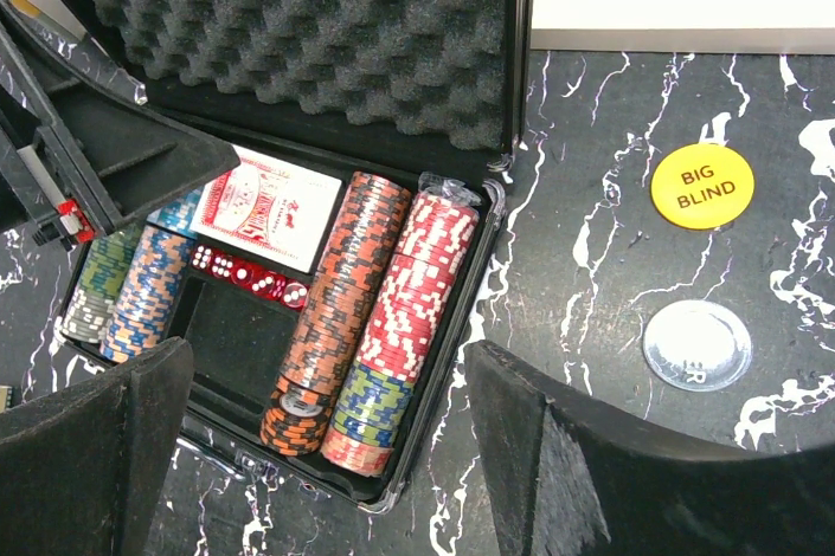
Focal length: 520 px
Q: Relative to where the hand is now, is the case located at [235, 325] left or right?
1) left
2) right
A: 1)
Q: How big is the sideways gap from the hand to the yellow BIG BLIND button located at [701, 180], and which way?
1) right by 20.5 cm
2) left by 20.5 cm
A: 1)
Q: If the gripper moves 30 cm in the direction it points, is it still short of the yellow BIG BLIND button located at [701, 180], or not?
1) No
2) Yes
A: 1)
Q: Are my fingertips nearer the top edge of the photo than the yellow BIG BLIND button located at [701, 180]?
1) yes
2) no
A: 2)
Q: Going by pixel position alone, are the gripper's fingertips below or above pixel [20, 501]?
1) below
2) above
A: 2)
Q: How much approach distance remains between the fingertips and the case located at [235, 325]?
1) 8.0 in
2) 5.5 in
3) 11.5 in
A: 2)
